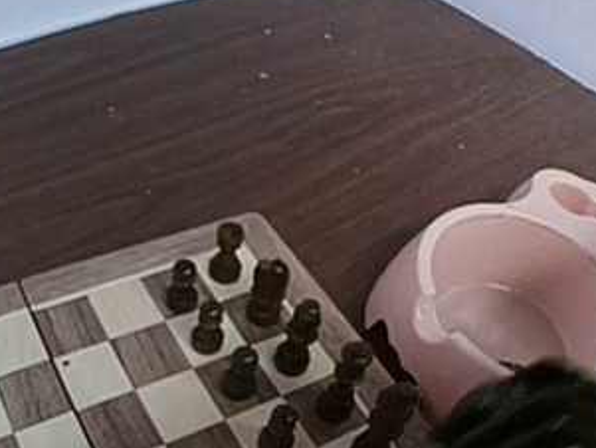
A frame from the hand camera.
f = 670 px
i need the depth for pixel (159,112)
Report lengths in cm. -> Around 49.2 centimeters.
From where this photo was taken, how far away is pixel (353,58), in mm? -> Around 608 millimeters.
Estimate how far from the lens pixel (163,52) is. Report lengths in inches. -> Around 22.2 inches.
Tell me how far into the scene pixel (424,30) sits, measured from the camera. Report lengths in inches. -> Around 27.3 inches.
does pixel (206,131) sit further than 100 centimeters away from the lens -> No.
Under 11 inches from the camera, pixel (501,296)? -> No.
